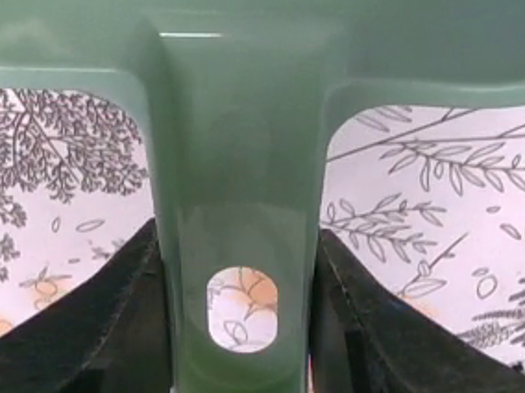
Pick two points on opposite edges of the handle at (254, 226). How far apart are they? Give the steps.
Physical size ≈ 2.5 cm
Edge pixels: (158, 222), (317, 229)
Size in the image = √((317 − 158)² + (229 − 222)²) = 159 px
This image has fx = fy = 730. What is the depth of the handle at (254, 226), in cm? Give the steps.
Distance from the camera = focal length × physical size / size in the image = 730 × 2.5 / 159 = 11.5 cm
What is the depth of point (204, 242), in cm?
11.9
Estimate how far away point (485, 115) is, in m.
0.163
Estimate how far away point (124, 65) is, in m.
0.100
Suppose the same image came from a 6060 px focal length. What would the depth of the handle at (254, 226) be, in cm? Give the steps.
Distance from the camera = focal length × physical size / size in the image = 6060 × 2.5 / 159 = 95.3 cm
